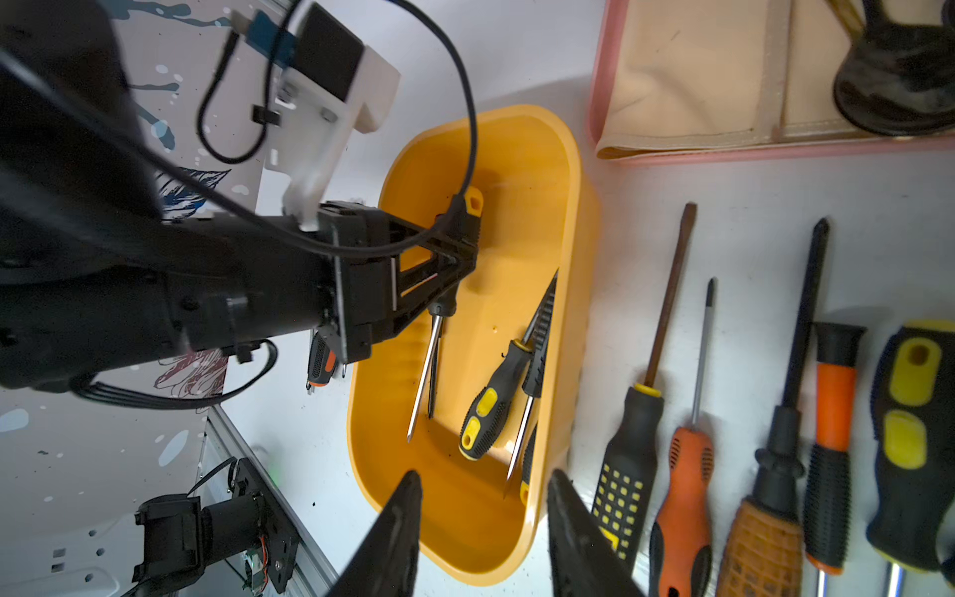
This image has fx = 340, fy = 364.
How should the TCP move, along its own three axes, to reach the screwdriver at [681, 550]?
9.5 centimetres right, 8.2 centimetres down, 2.9 centimetres forward
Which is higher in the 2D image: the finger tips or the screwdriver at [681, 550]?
The finger tips
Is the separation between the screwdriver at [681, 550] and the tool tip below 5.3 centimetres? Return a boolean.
False
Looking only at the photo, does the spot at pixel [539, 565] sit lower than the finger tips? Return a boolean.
True
